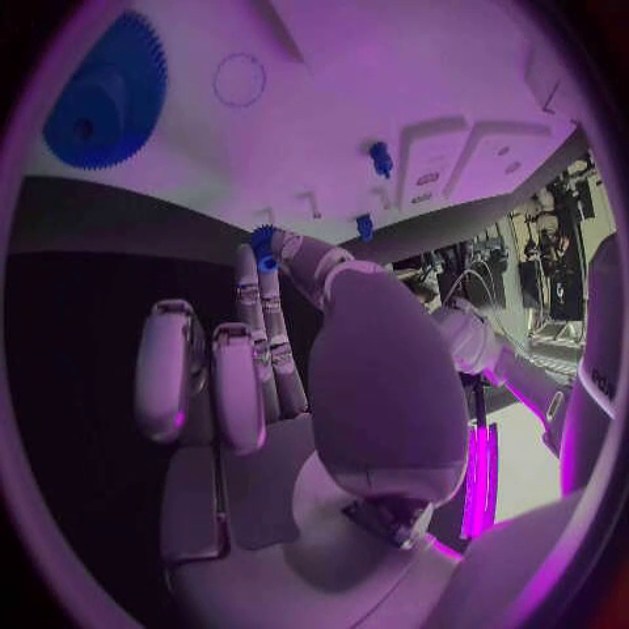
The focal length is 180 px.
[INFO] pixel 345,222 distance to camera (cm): 23
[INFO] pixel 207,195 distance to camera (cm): 12
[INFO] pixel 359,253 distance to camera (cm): 39
